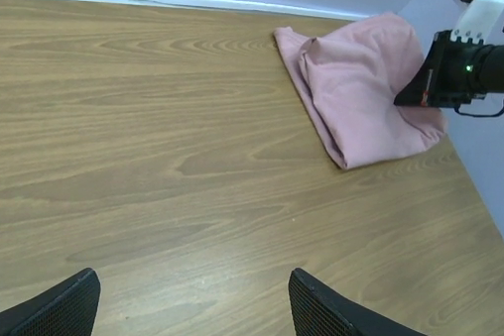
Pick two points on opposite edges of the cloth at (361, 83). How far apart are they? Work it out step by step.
Real size ≈ 21.9 cm
Endpoints: (342, 27), (387, 159)
Apparent size = √((387 − 342)² + (159 − 27)²) = 139 px
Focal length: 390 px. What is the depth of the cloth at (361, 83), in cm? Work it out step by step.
Depth = focal length × real size ÷ apparent size = 390 × 21.9 ÷ 139 = 61.4 cm
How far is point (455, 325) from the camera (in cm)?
53.6
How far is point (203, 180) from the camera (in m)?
0.45
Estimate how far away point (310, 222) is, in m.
0.49
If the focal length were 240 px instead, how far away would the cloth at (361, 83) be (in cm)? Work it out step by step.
Depth = focal length × real size ÷ apparent size = 240 × 21.9 ÷ 139 = 37.8 cm
